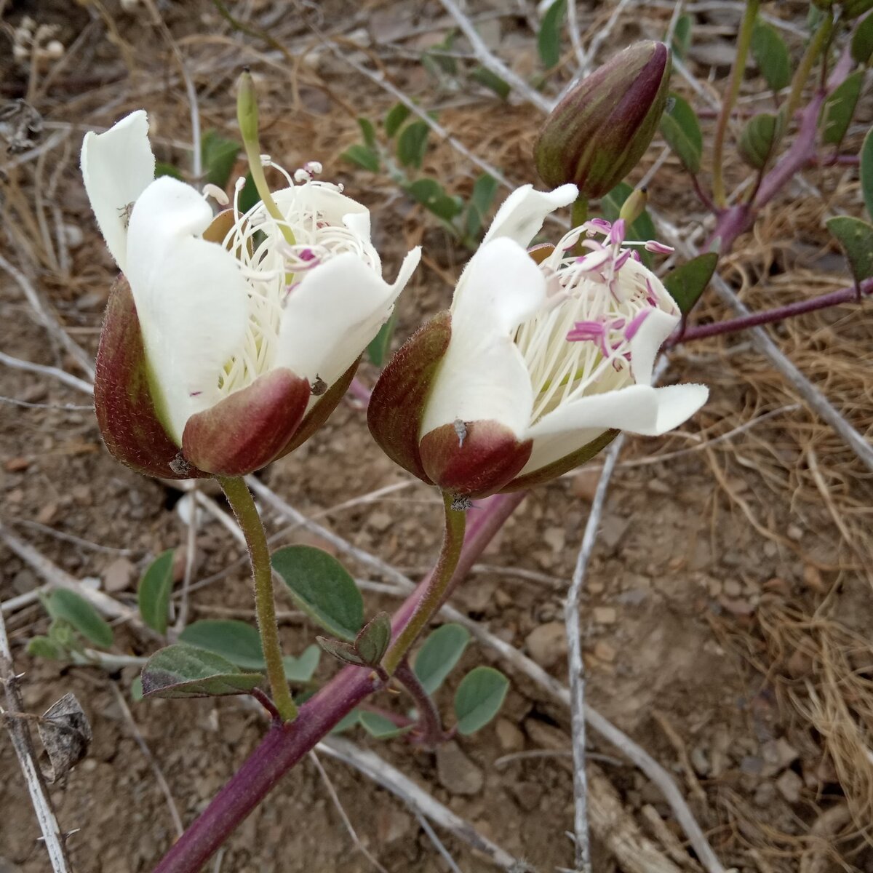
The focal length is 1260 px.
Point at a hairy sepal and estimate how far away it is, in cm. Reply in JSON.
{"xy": [131, 396], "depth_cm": 15.1}
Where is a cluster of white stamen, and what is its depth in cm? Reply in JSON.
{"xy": [279, 266], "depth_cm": 15.4}
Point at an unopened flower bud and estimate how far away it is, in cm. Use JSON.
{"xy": [605, 122], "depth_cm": 18.7}
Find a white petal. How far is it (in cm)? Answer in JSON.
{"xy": [184, 297], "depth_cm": 14.2}
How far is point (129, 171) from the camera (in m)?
0.16
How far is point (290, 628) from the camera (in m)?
0.25
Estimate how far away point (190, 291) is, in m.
0.14
